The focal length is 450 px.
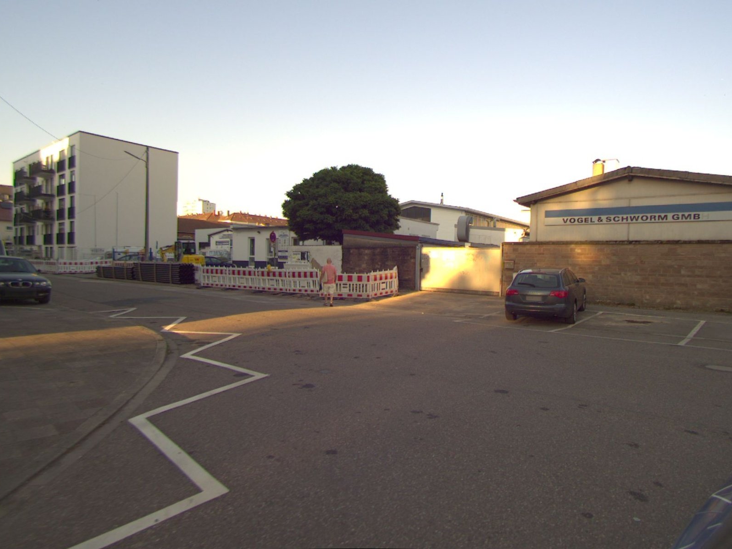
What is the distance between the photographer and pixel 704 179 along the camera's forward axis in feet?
49.8

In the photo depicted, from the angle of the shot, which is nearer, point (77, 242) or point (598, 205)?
point (598, 205)

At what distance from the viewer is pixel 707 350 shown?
8.20m

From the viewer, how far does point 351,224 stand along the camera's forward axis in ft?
86.1

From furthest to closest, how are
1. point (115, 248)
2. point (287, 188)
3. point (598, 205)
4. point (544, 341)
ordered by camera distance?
point (115, 248) > point (287, 188) > point (598, 205) > point (544, 341)

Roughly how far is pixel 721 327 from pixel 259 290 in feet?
55.8

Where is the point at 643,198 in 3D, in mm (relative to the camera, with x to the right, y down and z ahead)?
(9873, -2599, 16215)

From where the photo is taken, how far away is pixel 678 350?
8.08 meters

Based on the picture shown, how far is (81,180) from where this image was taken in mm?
51760

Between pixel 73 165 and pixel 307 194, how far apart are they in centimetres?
4063

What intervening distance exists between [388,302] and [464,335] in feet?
25.5

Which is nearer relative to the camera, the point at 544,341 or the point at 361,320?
the point at 544,341

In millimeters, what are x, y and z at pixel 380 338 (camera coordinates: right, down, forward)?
(272, 1178, 8682)

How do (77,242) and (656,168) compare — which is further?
(77,242)

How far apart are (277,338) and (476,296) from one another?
11.5 meters

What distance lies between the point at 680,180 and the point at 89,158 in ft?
188

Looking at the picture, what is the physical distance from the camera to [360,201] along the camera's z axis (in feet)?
82.8

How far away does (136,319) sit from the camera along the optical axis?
11283mm

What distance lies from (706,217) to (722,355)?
9.62 meters

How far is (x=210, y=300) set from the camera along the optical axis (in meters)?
15.5

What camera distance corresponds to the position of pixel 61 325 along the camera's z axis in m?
9.19

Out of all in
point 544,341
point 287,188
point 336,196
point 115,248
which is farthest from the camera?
point 115,248

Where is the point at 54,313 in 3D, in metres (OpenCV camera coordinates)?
(-7.80, 0.94, 11.30)
